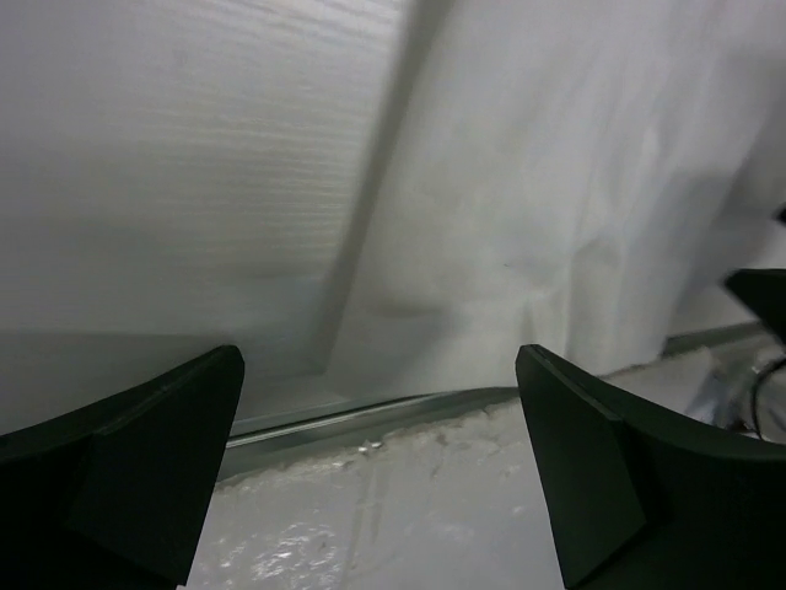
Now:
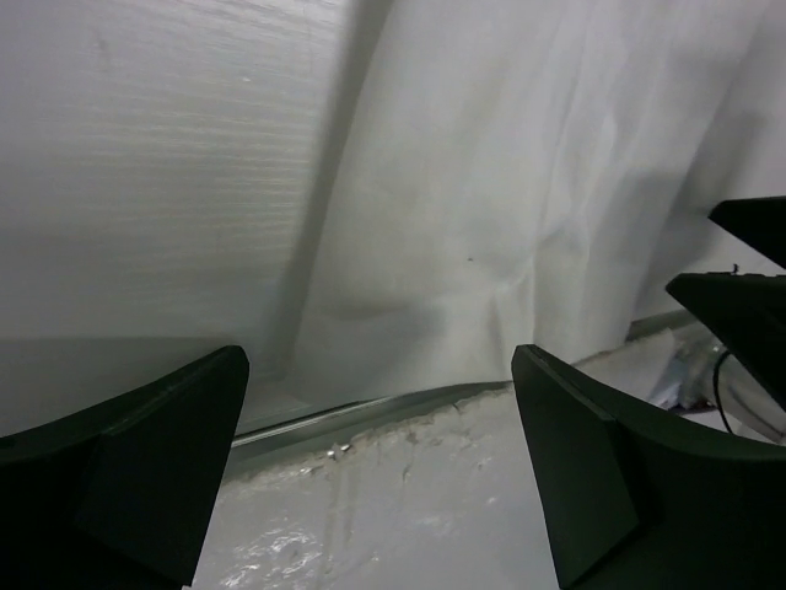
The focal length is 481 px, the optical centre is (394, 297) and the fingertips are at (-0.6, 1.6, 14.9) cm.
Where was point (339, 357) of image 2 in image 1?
[375, 355]
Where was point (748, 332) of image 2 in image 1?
out of view
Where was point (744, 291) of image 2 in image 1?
out of view
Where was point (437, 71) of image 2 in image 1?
[484, 83]
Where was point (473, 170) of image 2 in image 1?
[514, 178]
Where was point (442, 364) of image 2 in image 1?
[474, 367]
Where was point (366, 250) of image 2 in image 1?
[408, 252]
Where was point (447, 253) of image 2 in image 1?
[485, 259]
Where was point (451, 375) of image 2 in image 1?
[482, 378]
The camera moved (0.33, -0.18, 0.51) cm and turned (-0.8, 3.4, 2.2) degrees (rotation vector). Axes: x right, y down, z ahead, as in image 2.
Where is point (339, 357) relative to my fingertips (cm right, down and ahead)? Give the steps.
In image 1: (375, 355)
Lens distortion: small, but the shift is too small to rely on once the turn is undone
Estimated depth ≈ 16.8 cm
Right of the camera = (x - centre x) × depth / focal length = (339 - 394) × 16.8 / 481 = -1.9 cm
Down from the camera = (y - centre y) × depth / focal length = (357 - 297) × 16.8 / 481 = 2.1 cm
Offset = (right, down, depth) - fingertips = (-1.9, 2.1, 16.8) - (-0.6, 1.6, 14.9) = (-1.3, 0.5, 1.9) cm
Between the fingers? maybe
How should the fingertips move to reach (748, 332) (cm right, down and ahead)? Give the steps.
In image 1: out of view, so can't triangulate
Estimated depth ≈ 22.2 cm
Right of the camera ≈ 16.7 cm
Down from the camera ≈ 1.6 cm
Offset = (right, down, depth) - fingertips = (16.7, 1.6, 22.2) - (-0.6, 1.6, 14.9) = (17.3, 0.0, 7.3) cm
Between the fingers? no
